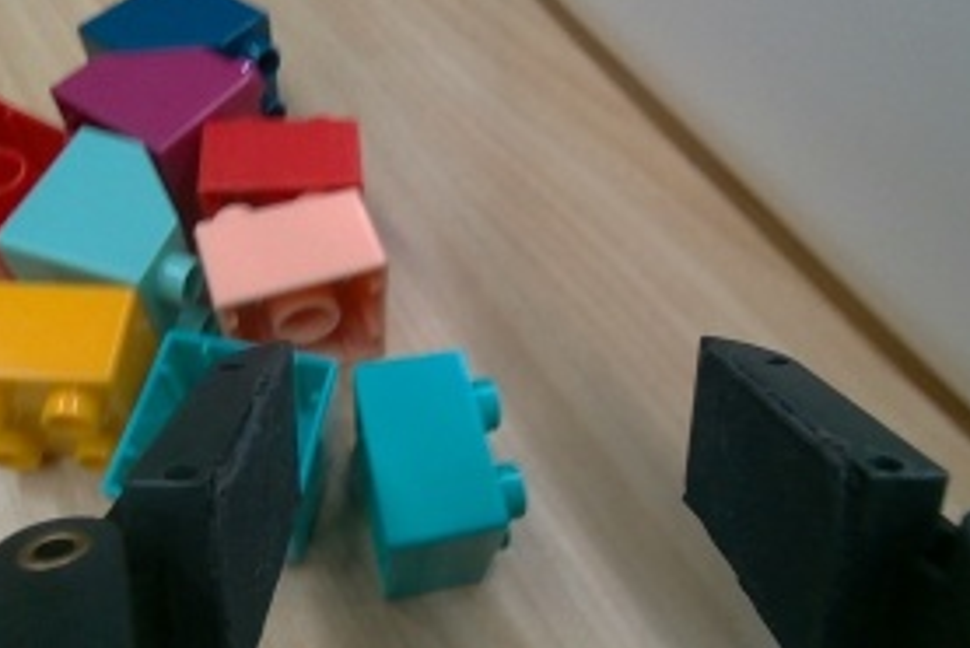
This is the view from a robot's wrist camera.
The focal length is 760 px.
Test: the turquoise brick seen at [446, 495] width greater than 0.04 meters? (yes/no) no
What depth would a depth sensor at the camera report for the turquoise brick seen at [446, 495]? about 0.114 meters
